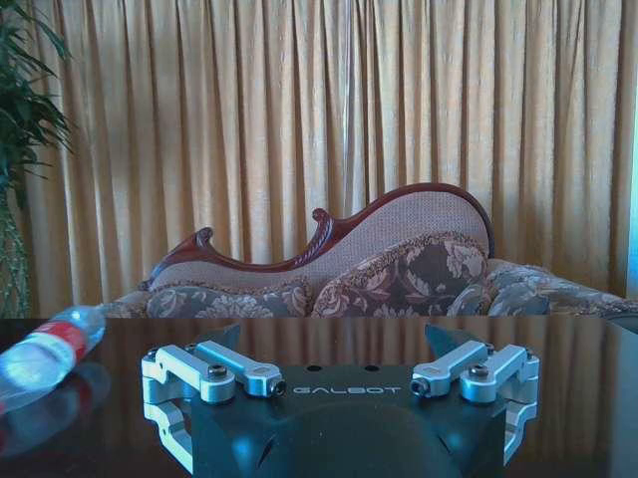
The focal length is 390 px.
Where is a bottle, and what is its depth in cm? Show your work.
Position in the image: (45, 350)
Endpoints: (30, 332), (63, 378)
Apparent span = sqrt((63 - 30)^2 + (378 - 332)^2) = 57 px
Actual span ≈ 6.7 cm
Distance = focal length * actual span / apparent span = 390 * 6.7 / 57 = 45.8 cm
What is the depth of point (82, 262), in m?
2.489
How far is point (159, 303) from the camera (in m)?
1.635
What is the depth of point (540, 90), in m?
2.296
